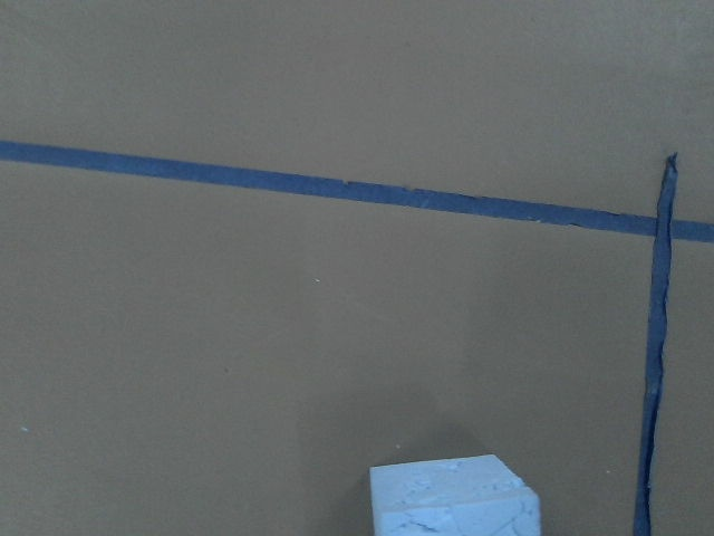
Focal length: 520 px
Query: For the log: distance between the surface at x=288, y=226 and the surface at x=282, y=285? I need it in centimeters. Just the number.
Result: 3.0
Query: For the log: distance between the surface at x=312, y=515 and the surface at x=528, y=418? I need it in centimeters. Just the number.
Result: 11.7
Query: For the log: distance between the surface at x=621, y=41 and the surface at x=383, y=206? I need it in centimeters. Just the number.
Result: 15.8
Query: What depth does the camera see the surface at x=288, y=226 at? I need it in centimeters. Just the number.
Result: 26.4
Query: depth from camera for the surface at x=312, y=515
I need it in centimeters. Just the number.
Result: 25.2
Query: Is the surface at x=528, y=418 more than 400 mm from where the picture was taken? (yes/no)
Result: no
